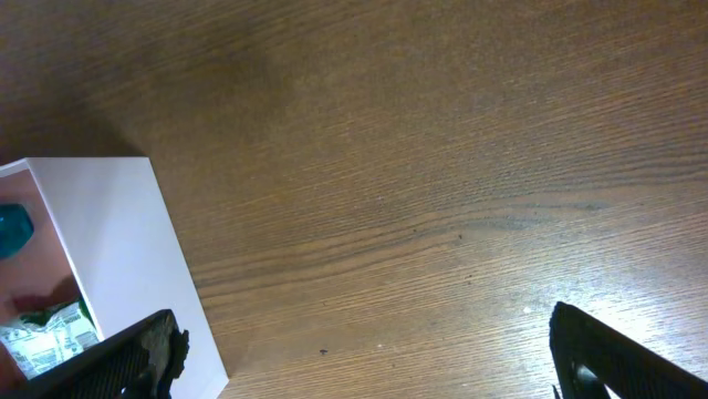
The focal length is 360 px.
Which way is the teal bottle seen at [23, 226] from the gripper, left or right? left
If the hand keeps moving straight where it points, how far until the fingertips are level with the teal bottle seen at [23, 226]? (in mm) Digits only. 174
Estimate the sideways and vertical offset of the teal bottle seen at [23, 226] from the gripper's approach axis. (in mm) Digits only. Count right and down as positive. [-261, 66]
